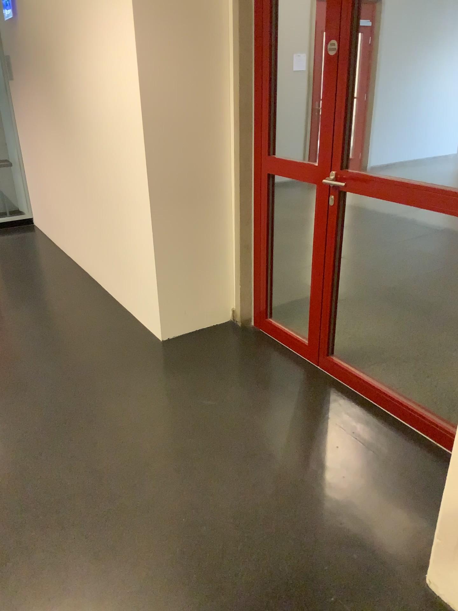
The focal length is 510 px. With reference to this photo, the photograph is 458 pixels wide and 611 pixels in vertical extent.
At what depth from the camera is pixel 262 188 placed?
2.85 meters

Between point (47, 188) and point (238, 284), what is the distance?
2521 mm

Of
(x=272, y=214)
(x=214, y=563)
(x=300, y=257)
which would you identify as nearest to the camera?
(x=214, y=563)

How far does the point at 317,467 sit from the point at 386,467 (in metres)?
0.29

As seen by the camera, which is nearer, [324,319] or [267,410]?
[267,410]

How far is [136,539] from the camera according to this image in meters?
1.80

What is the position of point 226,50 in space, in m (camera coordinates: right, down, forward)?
(-0.01, -1.31, 2.67)

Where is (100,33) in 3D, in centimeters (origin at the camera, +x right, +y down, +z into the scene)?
(-71, -148, 282)

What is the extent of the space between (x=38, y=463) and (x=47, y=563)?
528 mm

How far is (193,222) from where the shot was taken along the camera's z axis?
3.02 metres

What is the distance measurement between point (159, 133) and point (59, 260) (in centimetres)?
237

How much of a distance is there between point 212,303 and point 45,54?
94.3 inches

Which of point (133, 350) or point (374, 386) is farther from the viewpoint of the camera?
point (133, 350)

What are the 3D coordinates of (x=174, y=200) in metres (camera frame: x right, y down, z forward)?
(-0.31, -0.56, 2.89)

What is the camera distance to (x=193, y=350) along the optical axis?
3.05 metres

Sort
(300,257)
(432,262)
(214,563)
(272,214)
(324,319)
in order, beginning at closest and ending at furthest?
(214,563) → (324,319) → (272,214) → (300,257) → (432,262)

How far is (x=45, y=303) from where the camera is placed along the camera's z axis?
3.75m

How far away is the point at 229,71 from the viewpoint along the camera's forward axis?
2707 mm

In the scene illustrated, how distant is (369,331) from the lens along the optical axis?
10.6 ft

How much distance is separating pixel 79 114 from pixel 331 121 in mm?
1963

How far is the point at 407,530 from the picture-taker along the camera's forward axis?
182 cm

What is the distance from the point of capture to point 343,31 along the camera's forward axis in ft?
7.07

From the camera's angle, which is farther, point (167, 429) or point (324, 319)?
point (324, 319)
